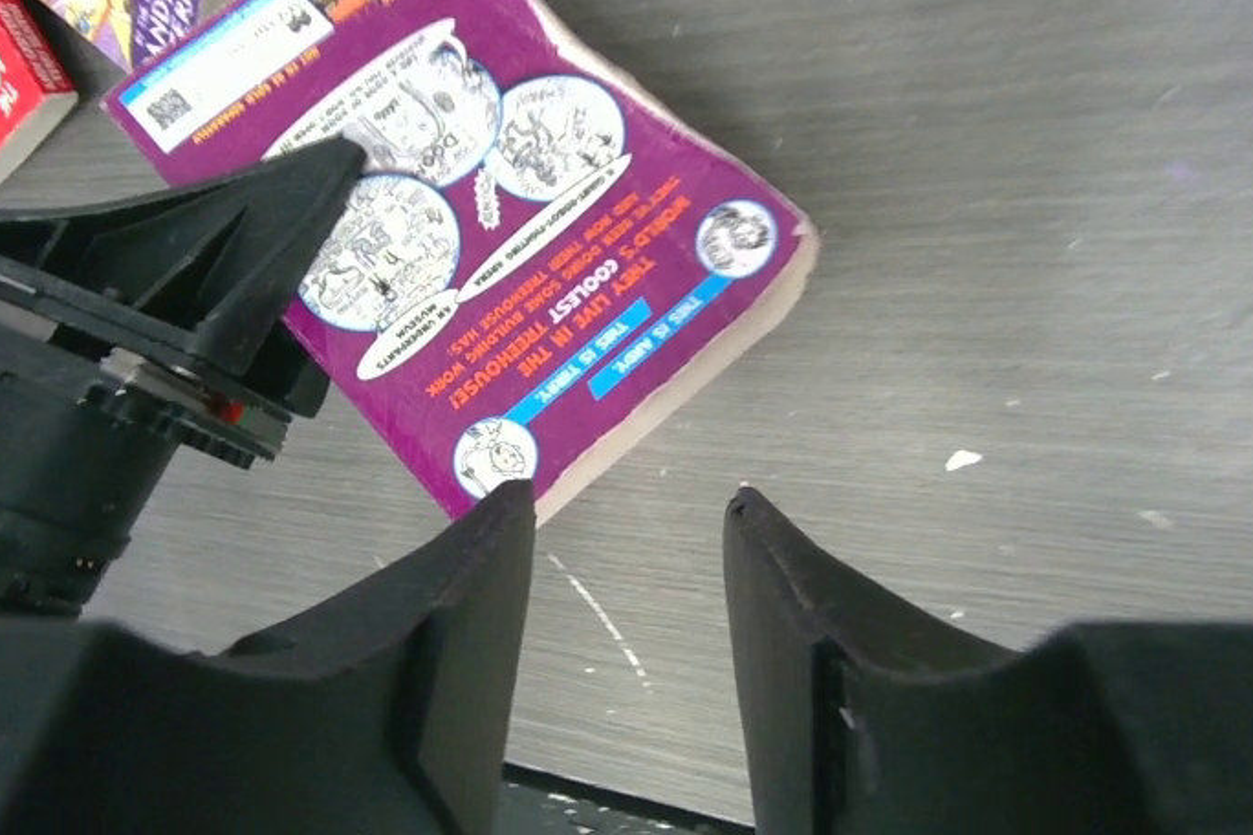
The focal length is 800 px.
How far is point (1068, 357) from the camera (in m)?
0.26
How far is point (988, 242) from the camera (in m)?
0.26
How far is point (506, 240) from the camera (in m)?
0.23
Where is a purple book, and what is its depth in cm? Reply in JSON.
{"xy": [566, 257], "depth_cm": 22.5}
